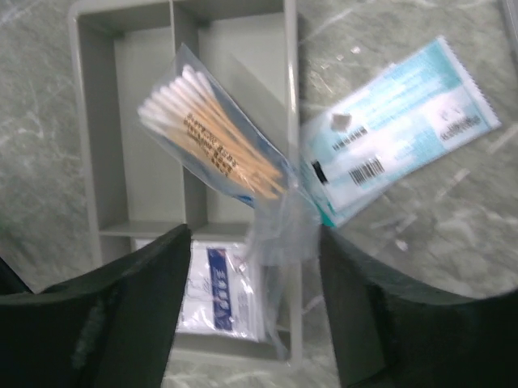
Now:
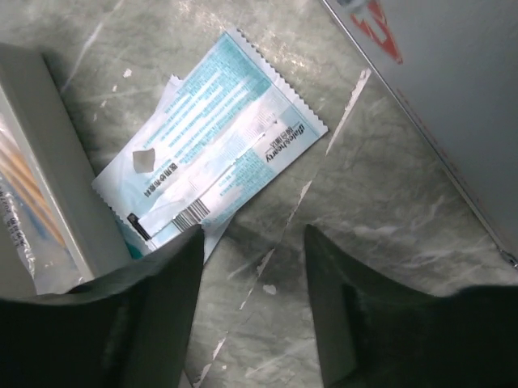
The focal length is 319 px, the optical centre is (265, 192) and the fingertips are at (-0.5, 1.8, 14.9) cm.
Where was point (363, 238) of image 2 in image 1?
[492, 223]
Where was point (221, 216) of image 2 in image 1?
[391, 176]
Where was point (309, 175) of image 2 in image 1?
[468, 164]
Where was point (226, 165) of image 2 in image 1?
[408, 137]
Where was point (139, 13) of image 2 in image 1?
[385, 11]
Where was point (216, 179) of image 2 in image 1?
[396, 147]
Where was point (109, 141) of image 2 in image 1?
[317, 96]
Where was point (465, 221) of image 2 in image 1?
out of view
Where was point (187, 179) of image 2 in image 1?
[372, 142]
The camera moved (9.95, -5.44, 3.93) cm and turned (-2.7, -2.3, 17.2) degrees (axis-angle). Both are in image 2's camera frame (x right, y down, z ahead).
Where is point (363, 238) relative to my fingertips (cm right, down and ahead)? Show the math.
Same point in image 1: (492, 223)
Lens distortion: small
Without the rotation = (492, 223) rotated by (2.7, 2.3, -17.2) degrees = (509, 136)
Parallax in x = 509 - 363 = 146 px
Pixels from centre = 509 - 265 = 244 px
Depth = (focal length * move right - pixels from centre * move ahead) / parallax = (319 * 9.95 - 244 * 3.93) / 146 = (3174.05 - 958.92) / 146 = 2215.13 / 146 = 15.2 cm
Right of the camera = (x - centre x) * depth / focal length = (363 - 265) * 15.2 / 319 = 4.7 cm
Down from the camera = (y - centre y) * depth / focal length = (238 - 192) * 15.2 / 319 = 2.2 cm
From the fingertips = (right, down, depth) - fingertips = (4.7, 2.2, 15.2) - (-0.5, 1.8, 14.9) = (5.2, 0.4, 0.3) cm
If I closed now, would that point be between the fingertips? no
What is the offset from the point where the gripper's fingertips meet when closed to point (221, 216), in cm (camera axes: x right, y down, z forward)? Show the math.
Same point in image 1: (391, 176)
Lens distortion: small
Without the rotation = (391, 176) rotated by (2.7, 2.3, -17.2) degrees = (394, 121)
Parallax in x = 394 - 221 = 173 px
Pixels from centre = 394 - 265 = 129 px
Depth = (focal length * move right - pixels from centre * move ahead) / parallax = (319 * 9.95 - 129 * 3.93) / 173 = (3174.05 - 506.97) / 173 = 2667.08 / 173 = 15.4 cm
Right of the camera = (x - centre x) * depth / focal length = (221 - 265) * 15.4 / 319 = -2.1 cm
Down from the camera = (y - centre y) * depth / focal length = (216 - 192) * 15.4 / 319 = 1.2 cm
From the fingertips = (right, down, depth) - fingertips = (-2.1, 1.2, 15.4) - (-0.5, 1.8, 14.9) = (-1.6, -0.6, 0.5) cm
If I closed now, would that point be between the fingertips? maybe
